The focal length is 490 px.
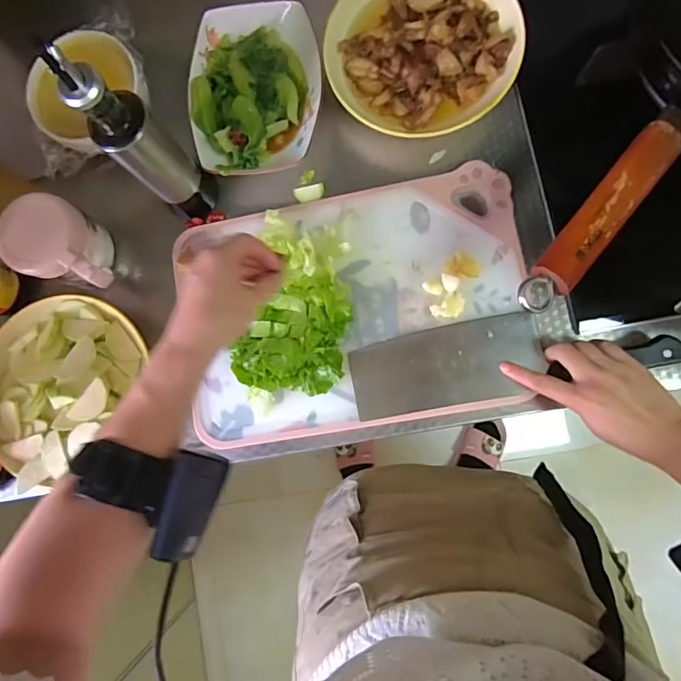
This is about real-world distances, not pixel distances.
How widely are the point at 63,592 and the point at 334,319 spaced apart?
1.035 feet

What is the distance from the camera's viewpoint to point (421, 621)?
34.7 cm

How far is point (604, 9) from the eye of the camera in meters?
0.55

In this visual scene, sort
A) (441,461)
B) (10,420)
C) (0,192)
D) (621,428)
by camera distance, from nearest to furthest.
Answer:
(621,428)
(10,420)
(0,192)
(441,461)

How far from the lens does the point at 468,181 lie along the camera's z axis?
518mm

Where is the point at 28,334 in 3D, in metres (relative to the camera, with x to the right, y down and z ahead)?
(-0.336, -0.006, 0.514)

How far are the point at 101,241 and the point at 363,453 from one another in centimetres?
87.3

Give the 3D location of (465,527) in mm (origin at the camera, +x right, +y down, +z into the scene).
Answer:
(132, 199, 526)

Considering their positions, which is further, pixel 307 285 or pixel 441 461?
pixel 441 461

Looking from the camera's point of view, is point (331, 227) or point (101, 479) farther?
point (331, 227)

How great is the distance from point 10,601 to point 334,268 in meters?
0.38

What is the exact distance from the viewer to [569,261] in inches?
14.01

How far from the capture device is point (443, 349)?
19.78 inches

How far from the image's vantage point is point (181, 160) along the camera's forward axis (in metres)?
0.49

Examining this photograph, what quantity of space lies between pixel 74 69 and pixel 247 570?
129.1cm

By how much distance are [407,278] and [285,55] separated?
0.28 meters

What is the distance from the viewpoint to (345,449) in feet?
4.04

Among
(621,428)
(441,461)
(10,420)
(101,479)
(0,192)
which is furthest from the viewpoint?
(441,461)

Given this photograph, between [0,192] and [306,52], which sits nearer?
[306,52]

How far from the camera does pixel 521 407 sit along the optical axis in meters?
0.50

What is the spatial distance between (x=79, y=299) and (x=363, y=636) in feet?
1.38

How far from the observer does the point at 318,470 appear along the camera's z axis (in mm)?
1415

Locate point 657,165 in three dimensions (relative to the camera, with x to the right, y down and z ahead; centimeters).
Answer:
(23.5, -13.0, 36.8)
